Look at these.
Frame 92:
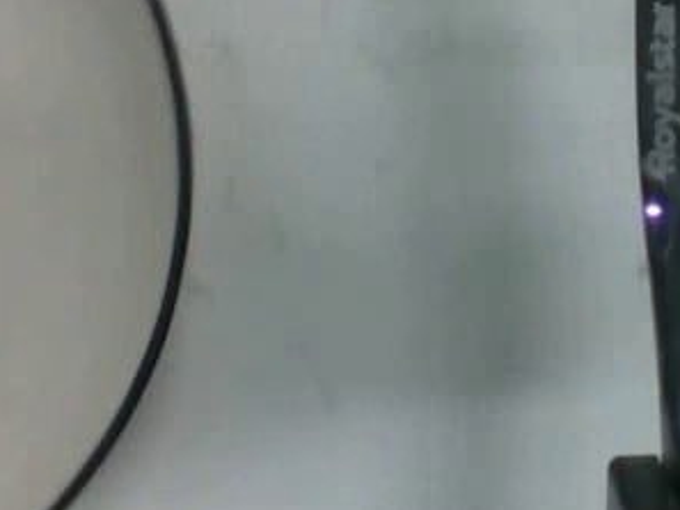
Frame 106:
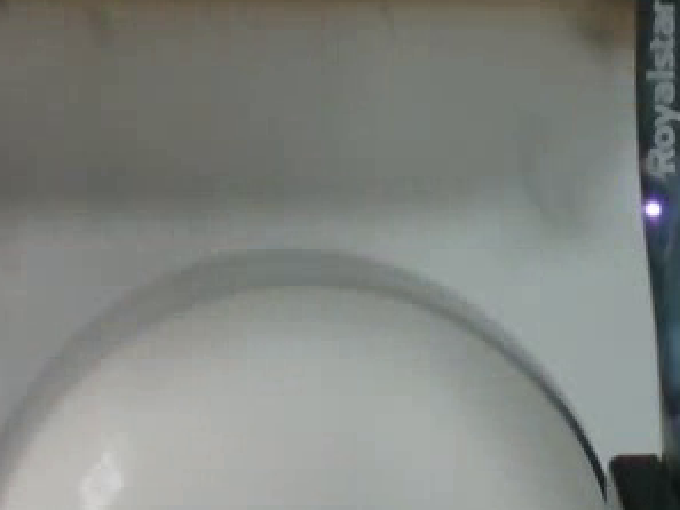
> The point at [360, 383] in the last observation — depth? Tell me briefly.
Close to 410 millimeters.
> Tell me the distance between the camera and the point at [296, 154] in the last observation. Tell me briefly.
Roughly 428 millimeters.
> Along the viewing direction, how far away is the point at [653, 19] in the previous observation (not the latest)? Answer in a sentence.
That's 159 millimeters.
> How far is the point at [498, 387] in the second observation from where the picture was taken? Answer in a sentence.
The depth is 403 millimeters.
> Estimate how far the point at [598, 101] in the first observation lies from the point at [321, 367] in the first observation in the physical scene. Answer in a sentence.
They're about 74 millimeters apart.
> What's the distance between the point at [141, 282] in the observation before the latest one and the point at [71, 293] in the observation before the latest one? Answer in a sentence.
My estimate is 13 millimeters.
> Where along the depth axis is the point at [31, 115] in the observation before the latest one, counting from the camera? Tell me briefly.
Roughly 266 millimeters.
